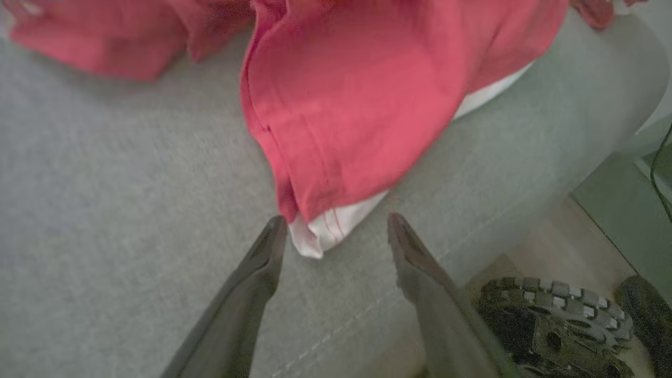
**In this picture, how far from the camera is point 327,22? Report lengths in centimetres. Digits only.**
13.8

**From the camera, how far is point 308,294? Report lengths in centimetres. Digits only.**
12.1

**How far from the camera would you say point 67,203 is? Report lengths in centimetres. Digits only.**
10.2

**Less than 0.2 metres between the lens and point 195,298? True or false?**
true

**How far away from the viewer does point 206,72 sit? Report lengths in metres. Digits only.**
0.136

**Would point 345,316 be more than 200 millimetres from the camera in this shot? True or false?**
false

